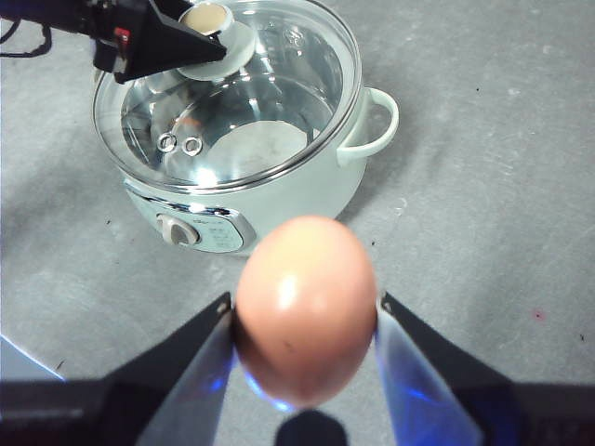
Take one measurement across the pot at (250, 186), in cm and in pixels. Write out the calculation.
Physical size ≈ 23.5 cm
Edges: (127, 192), (359, 51)
Size in the image = sqrt((359 - 127)^2 + (192 - 51)^2) = 271 px
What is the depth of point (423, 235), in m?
0.427
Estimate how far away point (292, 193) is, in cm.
34.2
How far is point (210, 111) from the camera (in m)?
0.490
